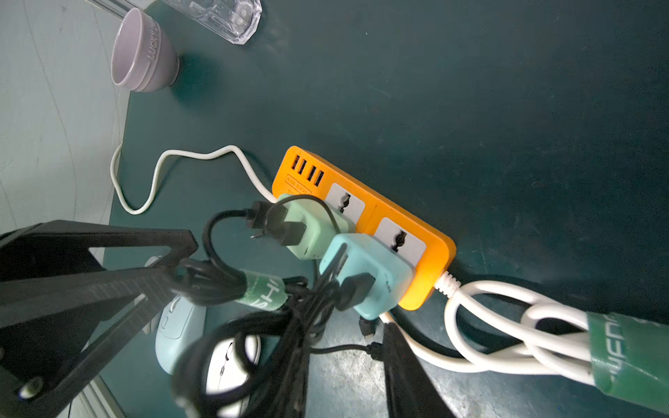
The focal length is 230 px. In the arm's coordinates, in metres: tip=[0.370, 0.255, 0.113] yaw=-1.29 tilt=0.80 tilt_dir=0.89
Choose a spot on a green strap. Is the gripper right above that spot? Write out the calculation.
Green strap: pixel (263, 289)
Where the gripper would land: (375, 317)
Offset right in the picture ≈ -0.044 m
Offset up in the picture ≈ 0.014 m
Picture right, in the arm's axes = (cos(yaw), sin(yaw)) = (cos(-1.29), sin(-1.29)) = (0.277, -0.961)
Picture up, in the arm's axes = (-sin(yaw), cos(yaw)) = (0.961, 0.277)
Move = offset right × picture right + offset up × picture up = -0.044 × (0.277, -0.961) + 0.014 × (0.961, 0.277) = (0.001, 0.046) m
New position = tip + move = (0.370, 0.255) + (0.001, 0.046) = (0.371, 0.301) m
Length of the move = √(0.001² + 0.046²) = 0.046 m
Lined up (within 0.02 m)? 0.046 ≥ 0.02, so no
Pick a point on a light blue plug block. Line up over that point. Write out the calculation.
Light blue plug block: pixel (390, 269)
Where the gripper would land: (375, 317)
Offset right in the picture ≈ 0.005 m
Offset up in the picture ≈ 0.022 m
Picture right, in the arm's axes = (cos(yaw), sin(yaw)) = (cos(-1.29), sin(-1.29)) = (0.277, -0.961)
Picture up, in the arm's axes = (-sin(yaw), cos(yaw)) = (0.961, 0.277)
Move = offset right × picture right + offset up × picture up = 0.005 × (0.277, -0.961) + 0.022 × (0.961, 0.277) = (0.023, 0.001) m
New position = tip + move = (0.370, 0.255) + (0.023, 0.001) = (0.393, 0.256) m
Length of the move = √(0.023² + 0.001²) = 0.023 m
Lined up before the move (within 0.02 m)? 0.023 ≥ 0.02, so no
